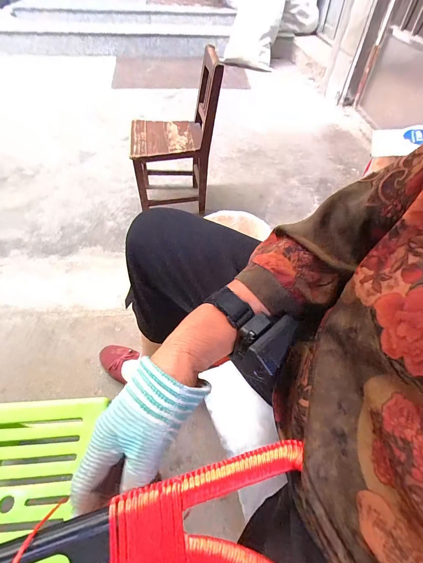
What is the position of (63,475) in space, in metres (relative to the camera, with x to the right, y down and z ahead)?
(-0.220, 0.290, 0.430)

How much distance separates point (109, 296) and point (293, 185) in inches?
39.89

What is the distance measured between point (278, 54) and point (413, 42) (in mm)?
1133

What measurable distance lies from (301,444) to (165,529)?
129 millimetres

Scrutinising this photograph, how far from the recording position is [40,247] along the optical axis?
111.8 cm

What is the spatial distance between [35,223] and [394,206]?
1.423 meters

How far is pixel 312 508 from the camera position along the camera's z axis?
0.694ft

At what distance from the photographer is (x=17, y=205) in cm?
125.8

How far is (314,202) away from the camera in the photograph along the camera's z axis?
1329mm

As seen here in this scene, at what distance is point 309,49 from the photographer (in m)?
2.043

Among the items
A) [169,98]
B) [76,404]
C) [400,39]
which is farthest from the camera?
[169,98]

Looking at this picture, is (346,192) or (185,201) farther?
(185,201)

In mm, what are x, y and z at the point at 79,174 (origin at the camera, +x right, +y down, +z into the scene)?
(-635, -517, 1394)

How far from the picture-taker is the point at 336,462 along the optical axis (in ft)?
0.727

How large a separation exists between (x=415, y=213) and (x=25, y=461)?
1.919 feet

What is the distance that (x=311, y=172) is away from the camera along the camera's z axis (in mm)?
1465

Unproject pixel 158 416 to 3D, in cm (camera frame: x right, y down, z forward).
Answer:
(-4.1, 10.6, 22.7)

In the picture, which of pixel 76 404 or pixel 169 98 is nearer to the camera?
pixel 76 404

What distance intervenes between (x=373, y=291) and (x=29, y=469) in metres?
0.531

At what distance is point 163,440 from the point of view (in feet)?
0.735

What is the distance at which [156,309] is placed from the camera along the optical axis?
21.00 inches

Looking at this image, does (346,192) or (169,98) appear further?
(169,98)

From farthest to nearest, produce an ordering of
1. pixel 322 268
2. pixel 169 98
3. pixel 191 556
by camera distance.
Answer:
pixel 169 98
pixel 322 268
pixel 191 556
